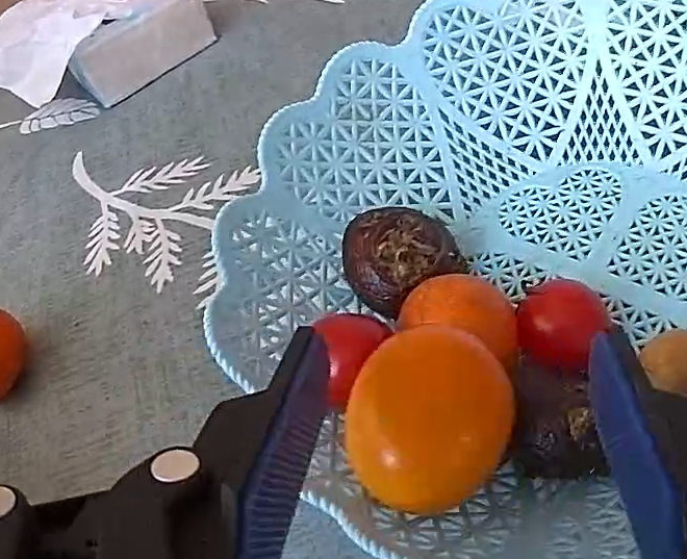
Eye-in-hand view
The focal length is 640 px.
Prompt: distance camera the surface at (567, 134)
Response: Roughly 9.3 inches from the viewpoint.

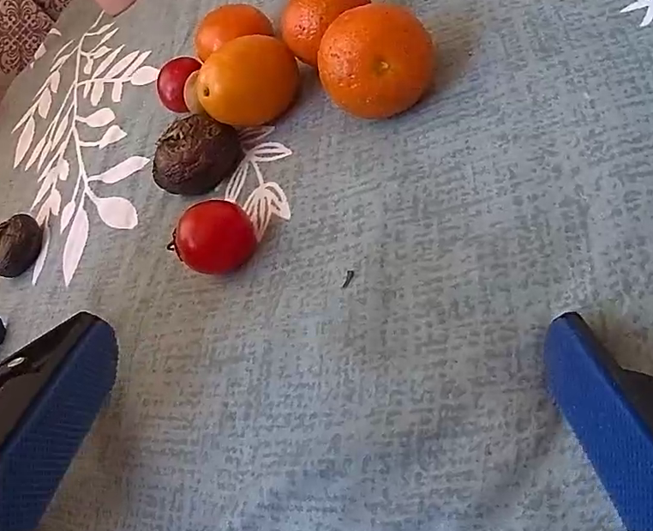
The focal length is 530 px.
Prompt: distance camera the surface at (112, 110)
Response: Roughly 12.6 inches from the viewpoint.

